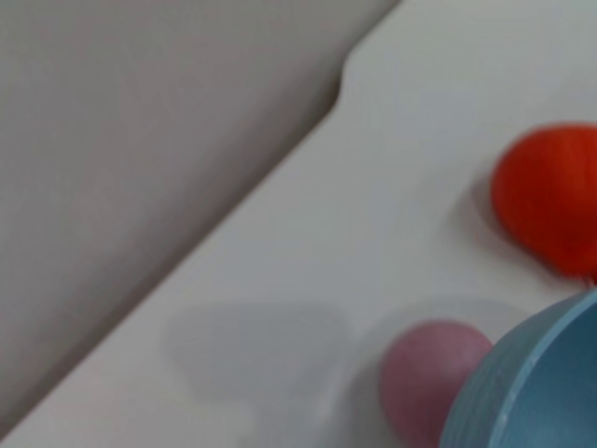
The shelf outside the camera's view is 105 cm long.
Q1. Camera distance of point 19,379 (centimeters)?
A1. 34.3 cm.

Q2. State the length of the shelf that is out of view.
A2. 105 cm

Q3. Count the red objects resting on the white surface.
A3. There is one red object.

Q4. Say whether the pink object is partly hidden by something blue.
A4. Yes, it is.

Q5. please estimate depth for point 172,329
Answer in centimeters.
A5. 33.9 cm.

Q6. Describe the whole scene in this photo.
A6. A white surface with a diagonal edge fills much of the view, with a grey area beyond it at the upper left. A shiny red object and a rounded pink object sit on the right side, and part of a blue, bowl-like object fills the lower right corner. The picture is somewhat blurry.

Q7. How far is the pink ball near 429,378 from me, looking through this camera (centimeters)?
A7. 26.4 cm.

